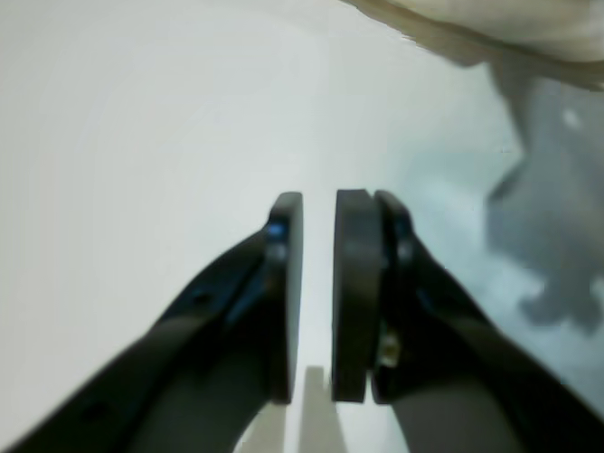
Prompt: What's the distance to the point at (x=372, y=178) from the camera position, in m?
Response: About 0.203 m

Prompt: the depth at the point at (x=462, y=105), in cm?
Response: About 21.7 cm

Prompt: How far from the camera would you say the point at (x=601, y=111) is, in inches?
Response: About 8.4 in

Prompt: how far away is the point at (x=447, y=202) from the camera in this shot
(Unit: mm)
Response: About 197 mm

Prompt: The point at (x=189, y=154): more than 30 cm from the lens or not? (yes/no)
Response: No

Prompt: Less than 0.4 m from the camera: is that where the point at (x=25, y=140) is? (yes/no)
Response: Yes

